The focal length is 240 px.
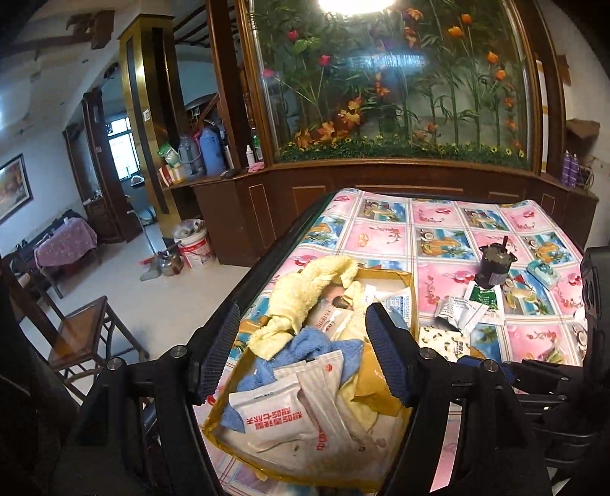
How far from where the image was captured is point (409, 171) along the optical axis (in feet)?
3.952

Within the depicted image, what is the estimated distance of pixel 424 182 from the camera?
3.949ft

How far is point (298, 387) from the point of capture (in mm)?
198

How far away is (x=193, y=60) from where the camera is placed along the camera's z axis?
9.785 feet

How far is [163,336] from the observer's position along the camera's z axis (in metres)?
1.259

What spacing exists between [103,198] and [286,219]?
10.012 feet

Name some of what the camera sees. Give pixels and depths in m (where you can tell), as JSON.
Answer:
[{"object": "dark motor-like can", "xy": [494, 265], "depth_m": 0.285}, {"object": "yellow towel", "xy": [305, 294], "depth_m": 0.292}, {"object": "glass flower cabinet", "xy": [381, 95]}, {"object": "shallow cardboard box", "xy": [407, 283], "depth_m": 0.327}, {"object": "wooden chair", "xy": [83, 332]}, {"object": "teal pack", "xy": [544, 273]}]

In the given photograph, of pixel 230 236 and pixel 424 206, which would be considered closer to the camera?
pixel 424 206

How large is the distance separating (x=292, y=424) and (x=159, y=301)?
1822mm

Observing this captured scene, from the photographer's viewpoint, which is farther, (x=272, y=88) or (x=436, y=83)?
(x=272, y=88)

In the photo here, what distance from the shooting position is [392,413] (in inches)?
7.22

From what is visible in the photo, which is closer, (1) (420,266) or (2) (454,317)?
(2) (454,317)

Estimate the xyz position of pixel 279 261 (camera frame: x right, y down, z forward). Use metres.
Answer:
(-0.051, 0.028, 0.477)

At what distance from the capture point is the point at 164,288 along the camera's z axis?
5.669 ft

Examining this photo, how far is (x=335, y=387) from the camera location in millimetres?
203

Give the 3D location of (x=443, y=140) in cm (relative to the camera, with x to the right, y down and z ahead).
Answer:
(81.2, -63.3, 110.8)

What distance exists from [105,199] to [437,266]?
390.9cm

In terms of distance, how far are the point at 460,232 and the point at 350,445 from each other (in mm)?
503
